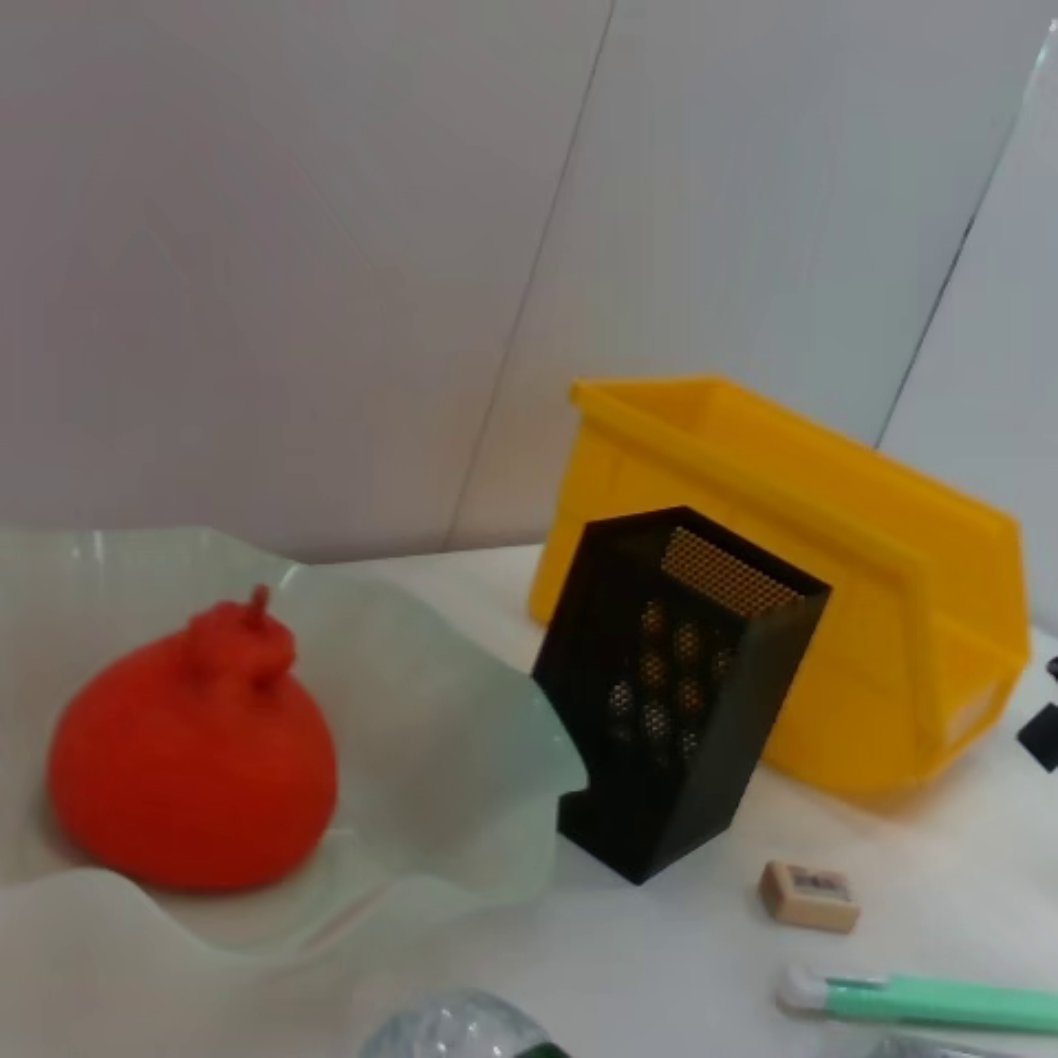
Query: What does the pen holder at (673, 686) measure across?
[A] 169 mm
[B] 94 mm
Result: B
Query: i need the depth for the pen holder at (673, 686)
[A] 460 mm
[B] 756 mm
[C] 1242 mm
Result: A
Query: What is the length of the pen holder at (673, 686) at its widest or tallest, whichever is longer?
[A] 93 mm
[B] 133 mm
Result: B
